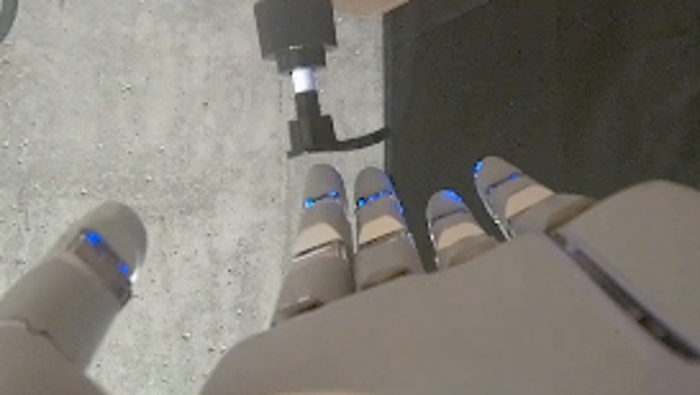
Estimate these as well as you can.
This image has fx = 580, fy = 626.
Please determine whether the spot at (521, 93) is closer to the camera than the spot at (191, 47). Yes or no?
Yes
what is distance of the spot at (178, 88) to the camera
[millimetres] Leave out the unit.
833
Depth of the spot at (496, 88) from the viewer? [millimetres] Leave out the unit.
715
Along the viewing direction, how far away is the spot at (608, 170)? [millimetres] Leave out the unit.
579
